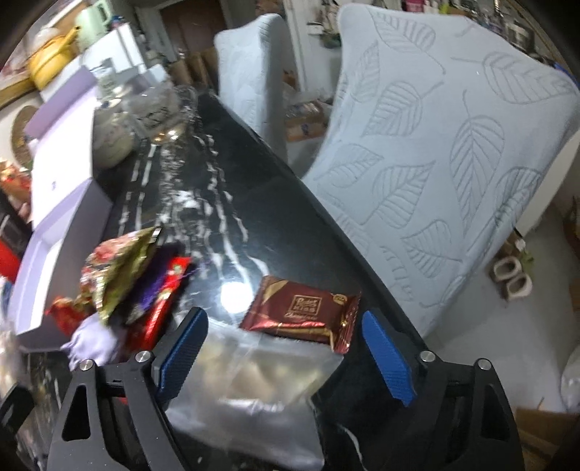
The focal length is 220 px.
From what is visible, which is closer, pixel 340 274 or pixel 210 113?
pixel 340 274

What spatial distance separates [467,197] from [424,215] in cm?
7.8

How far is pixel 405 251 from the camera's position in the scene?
0.329 m

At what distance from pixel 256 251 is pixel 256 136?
189 mm

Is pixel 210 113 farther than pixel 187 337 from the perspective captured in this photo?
Yes

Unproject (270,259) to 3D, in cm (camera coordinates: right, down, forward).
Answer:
(-1.1, 0.9, 16.4)

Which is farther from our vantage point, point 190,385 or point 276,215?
point 276,215

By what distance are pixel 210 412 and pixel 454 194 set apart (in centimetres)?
36.2

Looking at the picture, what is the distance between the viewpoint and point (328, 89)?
1.639 m

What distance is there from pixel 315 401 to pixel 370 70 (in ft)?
1.496

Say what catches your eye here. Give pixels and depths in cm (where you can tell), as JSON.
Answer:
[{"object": "lilac pouch", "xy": [90, 340]}, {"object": "brown chocolate packet", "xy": [301, 308], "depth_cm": 12.6}]

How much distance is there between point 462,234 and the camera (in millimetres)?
244

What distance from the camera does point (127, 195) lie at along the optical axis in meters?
0.267

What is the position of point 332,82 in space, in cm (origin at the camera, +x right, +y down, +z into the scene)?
(42.3, -149.3, 158.8)

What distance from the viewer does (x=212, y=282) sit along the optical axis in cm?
16.2

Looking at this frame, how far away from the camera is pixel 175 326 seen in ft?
0.476

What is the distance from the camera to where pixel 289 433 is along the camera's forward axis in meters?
0.096

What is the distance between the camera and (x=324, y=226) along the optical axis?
0.174 meters
